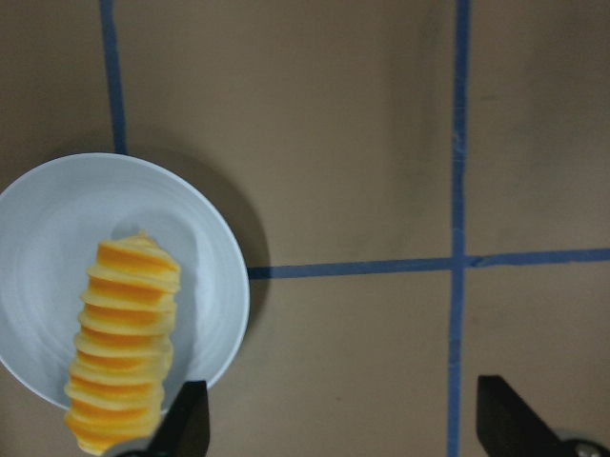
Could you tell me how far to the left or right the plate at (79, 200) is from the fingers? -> left by 197 millimetres
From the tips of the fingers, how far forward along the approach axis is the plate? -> 207 millimetres
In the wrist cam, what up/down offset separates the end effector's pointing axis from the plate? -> up by 58 millimetres
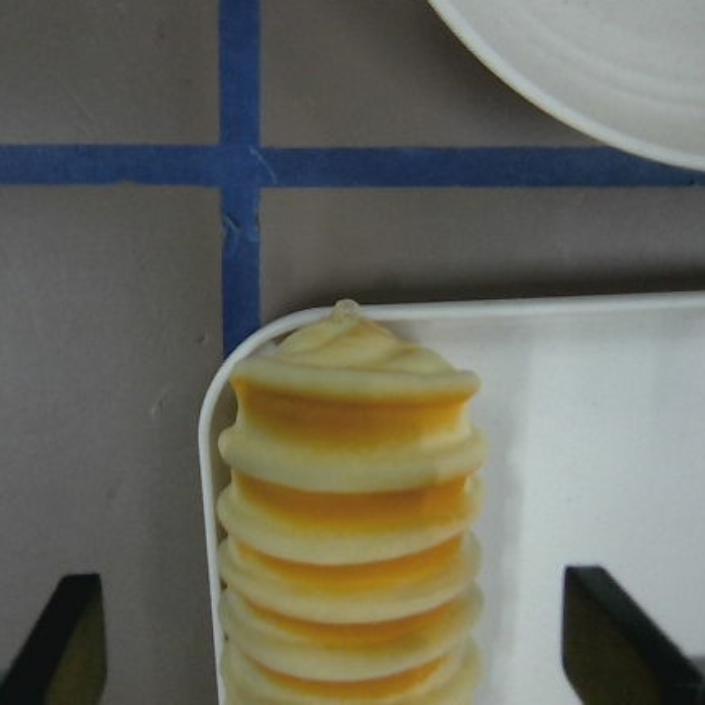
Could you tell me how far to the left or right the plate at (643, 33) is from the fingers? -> right by 75 millimetres
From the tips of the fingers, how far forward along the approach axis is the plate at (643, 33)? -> 31 millimetres
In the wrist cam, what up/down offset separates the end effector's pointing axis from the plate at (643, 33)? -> up by 121 millimetres
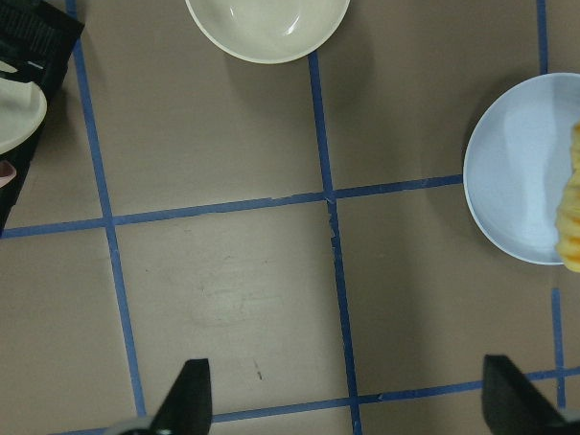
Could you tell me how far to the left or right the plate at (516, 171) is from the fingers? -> right by 210 millimetres
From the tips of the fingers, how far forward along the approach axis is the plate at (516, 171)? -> 334 millimetres
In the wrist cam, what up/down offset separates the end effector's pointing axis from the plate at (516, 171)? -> up by 58 millimetres
